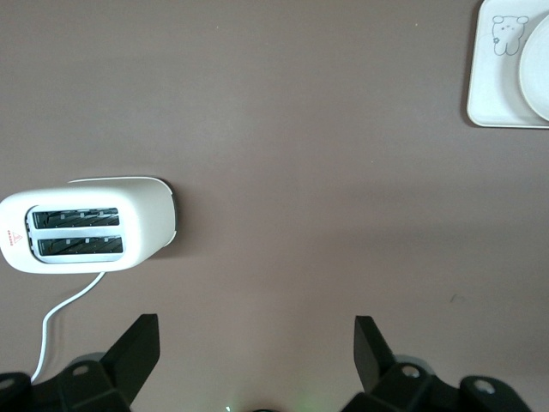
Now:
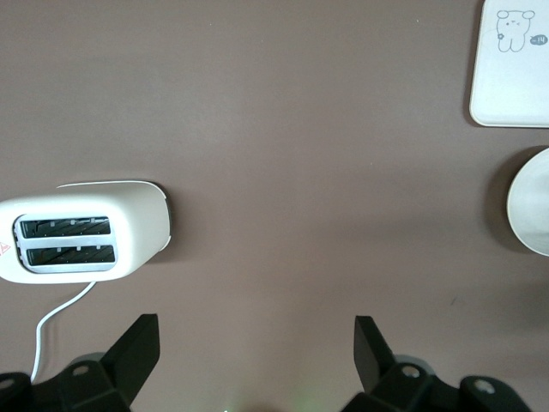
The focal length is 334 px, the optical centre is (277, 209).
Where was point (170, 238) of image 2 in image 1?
[175, 233]
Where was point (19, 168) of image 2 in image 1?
[30, 164]
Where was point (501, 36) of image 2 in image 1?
[497, 40]
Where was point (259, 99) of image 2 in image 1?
[263, 98]
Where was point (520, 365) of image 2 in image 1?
[519, 363]
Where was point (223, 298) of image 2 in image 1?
[226, 293]
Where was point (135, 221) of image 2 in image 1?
[143, 213]
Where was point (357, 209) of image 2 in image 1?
[358, 207]
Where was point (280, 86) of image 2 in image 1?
[283, 86]
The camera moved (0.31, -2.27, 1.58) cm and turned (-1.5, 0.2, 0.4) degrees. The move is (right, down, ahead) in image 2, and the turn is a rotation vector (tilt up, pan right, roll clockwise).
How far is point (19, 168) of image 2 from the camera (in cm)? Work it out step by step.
In image 1: (30, 164)
Lens distortion: small
With the camera's turn undone = (30, 164) rotated by (1.5, -0.2, -0.4) degrees = (27, 157)
Disparity in y = 157 - 168 = -11 px
Pixels from centre = 157 - 209 = -52 px
Depth = (focal length * move down - pixels from centre * move ahead) / disparity = (334 * (-2.27) - (-52) * 1.58) / (-11) = (-758.18 - (-82.16)) / (-11) = -676.02 / (-11) = 61.5 cm
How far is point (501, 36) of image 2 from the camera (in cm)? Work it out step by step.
In image 1: (497, 40)
Lens distortion: small
With the camera's turn undone = (497, 40) rotated by (1.5, -0.2, -0.4) degrees = (497, 28)
Disparity in y = 28 - 36 = -8 px, too small to triangulate
Estimated depth: about 54.6 cm
